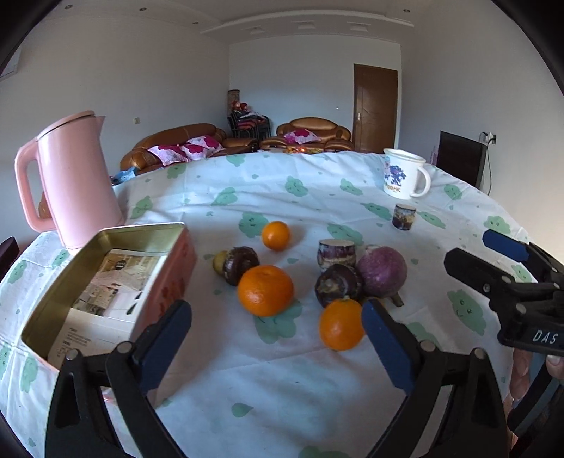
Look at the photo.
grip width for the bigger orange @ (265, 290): 4.6 cm
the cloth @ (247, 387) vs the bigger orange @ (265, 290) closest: the cloth
